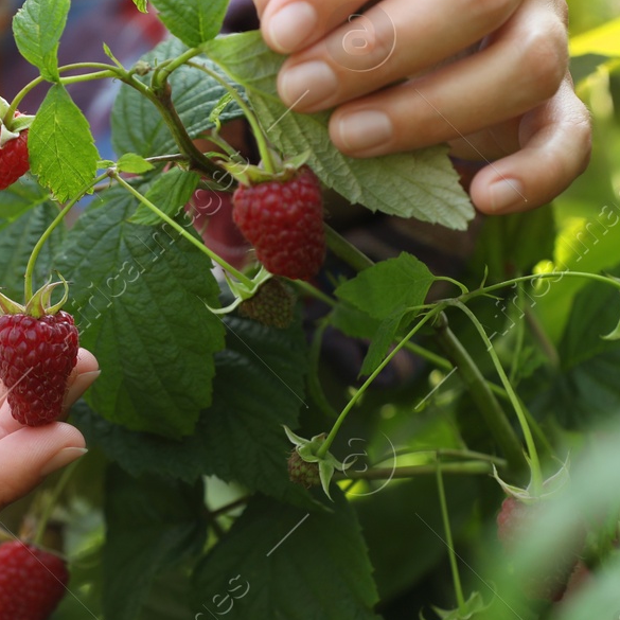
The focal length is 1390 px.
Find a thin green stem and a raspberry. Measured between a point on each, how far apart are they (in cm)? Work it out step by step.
Thin green stem: at (510, 395), depth ≈ 31.4 cm
Raspberry: at (34, 361), depth ≈ 30.6 cm
Offset across the image ≈ 10.7 cm
Depth offset = 31.4 - 30.6 = 0.8 cm
Total distance = √(offset across the image² + depth offset²) = √(10.7² + 0.8²) = 10.7 cm
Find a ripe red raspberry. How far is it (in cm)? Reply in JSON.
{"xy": [284, 225], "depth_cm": 29.5}
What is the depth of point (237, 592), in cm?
36.2
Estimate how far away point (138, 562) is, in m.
0.379
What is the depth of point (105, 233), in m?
0.331
